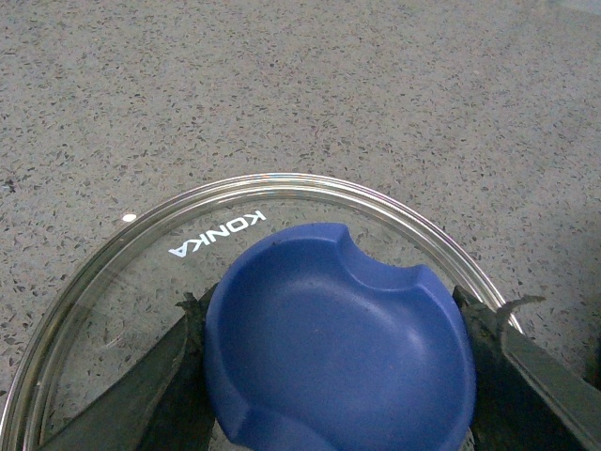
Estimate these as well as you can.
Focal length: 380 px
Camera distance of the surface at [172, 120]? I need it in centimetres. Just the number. 17.9
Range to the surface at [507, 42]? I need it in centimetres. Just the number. 27.5
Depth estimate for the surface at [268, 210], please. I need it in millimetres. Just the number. 154
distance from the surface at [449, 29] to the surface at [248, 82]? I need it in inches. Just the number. 6.6
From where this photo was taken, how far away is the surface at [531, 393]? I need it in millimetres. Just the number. 68
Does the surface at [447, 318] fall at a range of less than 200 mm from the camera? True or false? true
